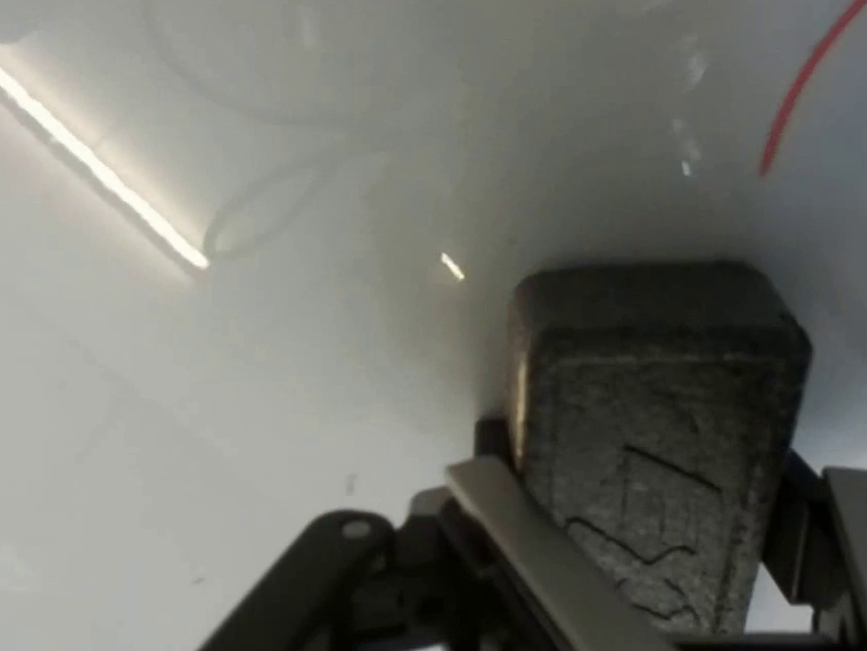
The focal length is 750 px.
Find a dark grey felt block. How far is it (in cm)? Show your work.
Pixel: (660, 350)
Endpoints: (513, 444), (787, 448)
Apparent size = √((787 - 513)² + (448 - 444)²) = 274 px
Physical size ≈ 4.8 cm
Depth = focal length × physical size / apparent size = 750 × 4.8 / 274 = 13.1 cm
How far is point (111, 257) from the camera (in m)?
0.15
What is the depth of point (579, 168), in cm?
14.1
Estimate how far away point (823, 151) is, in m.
0.14
